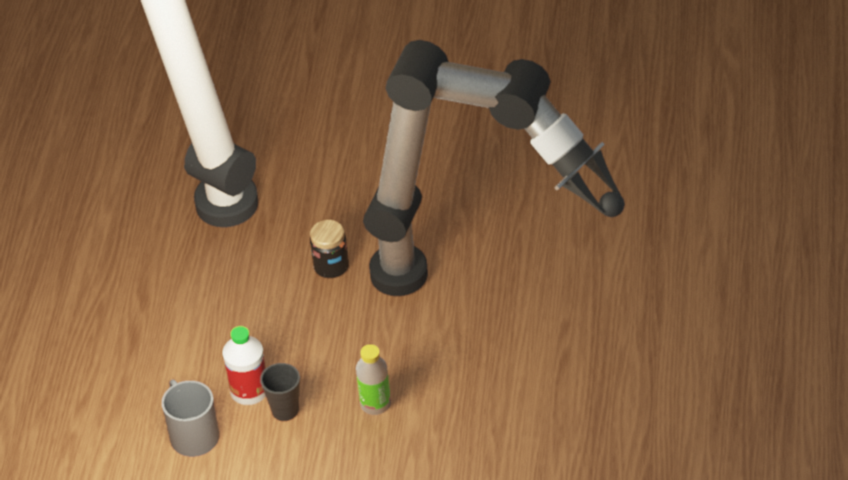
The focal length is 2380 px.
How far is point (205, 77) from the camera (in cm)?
407.2
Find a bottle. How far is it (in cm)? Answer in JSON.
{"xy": [373, 381], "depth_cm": 395.6}
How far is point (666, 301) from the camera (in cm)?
415.7
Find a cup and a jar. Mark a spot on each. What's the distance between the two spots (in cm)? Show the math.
Cup: pixel (281, 390), depth: about 403.4 cm
Jar: pixel (329, 249), depth: about 417.8 cm
Gap across the image: about 25.0 cm
Depth gap = 417.8 - 403.4 = 14.4 cm
Straight-line distance = sqrt(gap across the image^2 + depth gap^2) = sqrt(25.0^2 + 14.4^2) = 28.9 cm
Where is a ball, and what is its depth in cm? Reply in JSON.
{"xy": [612, 204], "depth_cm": 388.3}
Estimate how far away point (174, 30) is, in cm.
394.6
